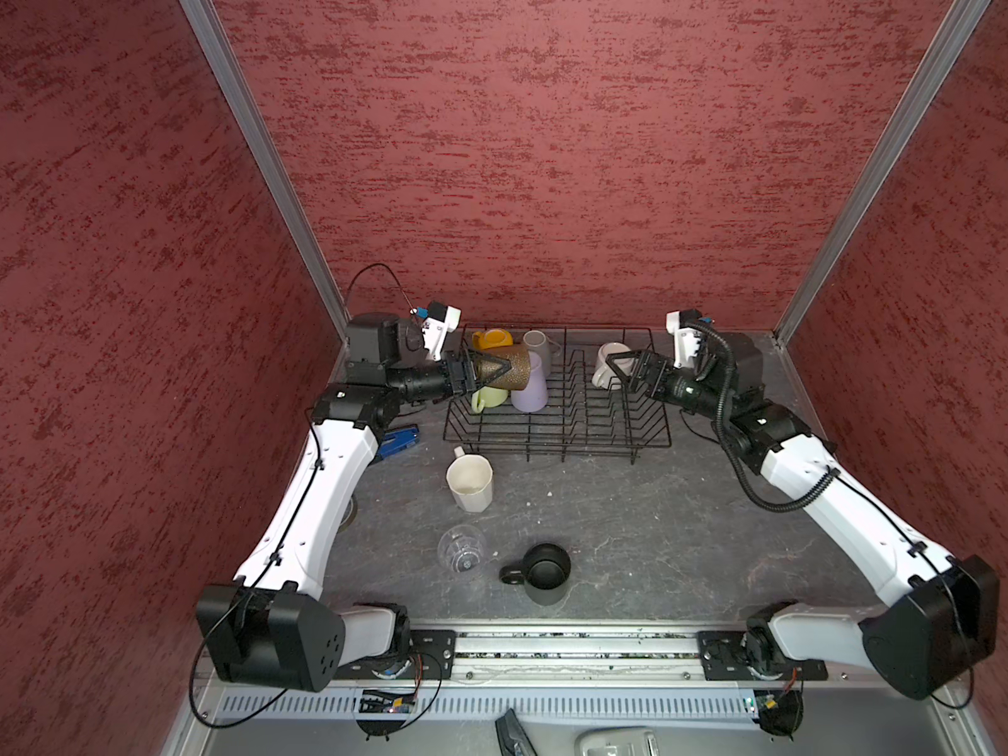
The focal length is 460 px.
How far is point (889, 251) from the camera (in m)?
0.908
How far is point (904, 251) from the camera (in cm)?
86.9
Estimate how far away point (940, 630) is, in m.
0.395
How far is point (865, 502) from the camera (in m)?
0.475
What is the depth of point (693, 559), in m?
0.865
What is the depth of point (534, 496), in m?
0.940
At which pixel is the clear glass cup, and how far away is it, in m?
(462, 549), 0.862 m
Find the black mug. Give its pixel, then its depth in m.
(544, 571), 0.834 m
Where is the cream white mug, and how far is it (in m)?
(469, 477), 0.902 m
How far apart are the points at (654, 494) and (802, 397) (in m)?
0.533
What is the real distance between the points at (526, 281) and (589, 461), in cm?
47.0
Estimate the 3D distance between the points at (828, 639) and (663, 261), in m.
0.806
